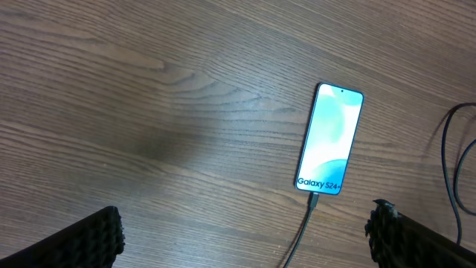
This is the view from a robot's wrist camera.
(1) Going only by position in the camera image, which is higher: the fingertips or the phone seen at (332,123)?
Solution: the phone seen at (332,123)
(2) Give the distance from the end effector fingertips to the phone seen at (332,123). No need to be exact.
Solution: about 0.29 metres
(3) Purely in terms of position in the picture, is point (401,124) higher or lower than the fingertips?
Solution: higher
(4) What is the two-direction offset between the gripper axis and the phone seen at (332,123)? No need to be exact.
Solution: right by 0.14 metres and down by 0.07 metres
